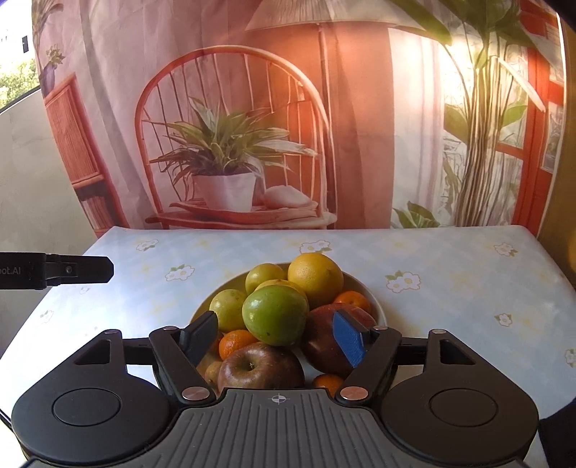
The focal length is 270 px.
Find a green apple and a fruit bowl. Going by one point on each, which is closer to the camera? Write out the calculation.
Green apple: at (275, 315), depth ≈ 18.6 cm
Fruit bowl: at (374, 306), depth ≈ 24.2 cm
Compare the depths: 18.6 < 24.2
Answer: green apple
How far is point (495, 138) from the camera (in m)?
0.325
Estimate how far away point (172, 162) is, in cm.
51.2
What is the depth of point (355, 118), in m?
0.389
